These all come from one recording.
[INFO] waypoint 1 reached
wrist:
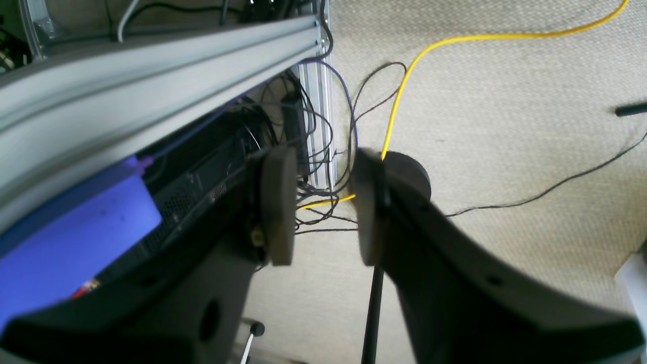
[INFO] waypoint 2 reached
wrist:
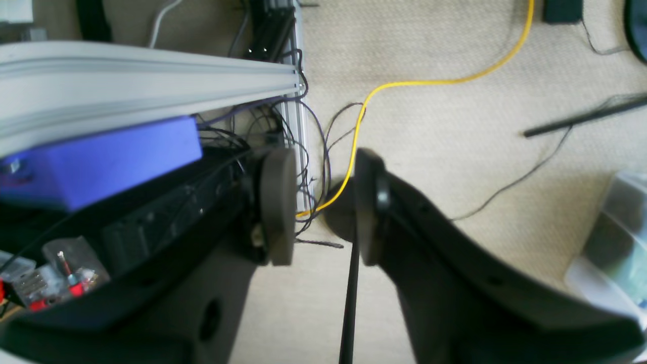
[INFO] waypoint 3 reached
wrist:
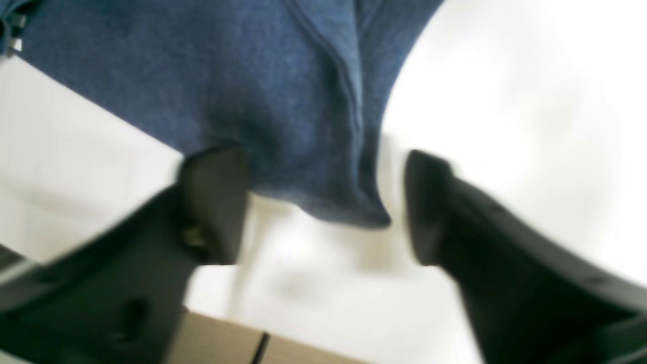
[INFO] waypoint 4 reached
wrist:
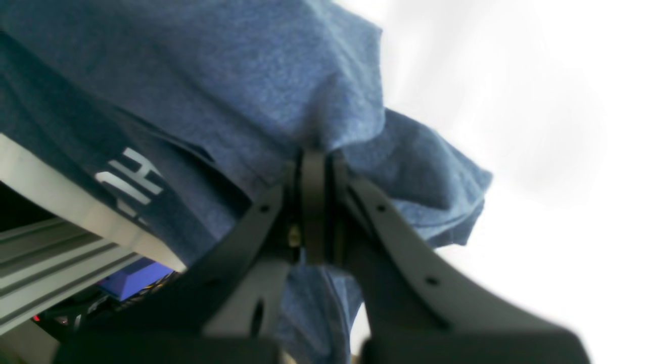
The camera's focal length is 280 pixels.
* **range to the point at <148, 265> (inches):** 14.8
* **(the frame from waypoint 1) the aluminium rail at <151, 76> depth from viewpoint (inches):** 7.8
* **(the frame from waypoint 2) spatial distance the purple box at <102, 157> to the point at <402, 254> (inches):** 8.4
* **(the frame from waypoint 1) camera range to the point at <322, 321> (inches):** 49.0
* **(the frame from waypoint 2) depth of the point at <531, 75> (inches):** 26.5
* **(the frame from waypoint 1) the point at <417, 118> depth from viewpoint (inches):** 25.3
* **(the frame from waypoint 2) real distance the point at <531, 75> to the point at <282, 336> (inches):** 47.7
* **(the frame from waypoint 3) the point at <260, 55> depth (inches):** 4.6
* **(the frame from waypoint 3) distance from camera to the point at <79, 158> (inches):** 6.6
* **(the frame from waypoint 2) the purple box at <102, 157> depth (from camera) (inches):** 7.6
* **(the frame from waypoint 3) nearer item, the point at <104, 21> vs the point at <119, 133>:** point at <104, 21>
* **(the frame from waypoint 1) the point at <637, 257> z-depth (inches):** 27.1
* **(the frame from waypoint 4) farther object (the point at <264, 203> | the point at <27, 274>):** point at <27, 274>
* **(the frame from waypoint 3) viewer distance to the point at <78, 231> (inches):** 7.1
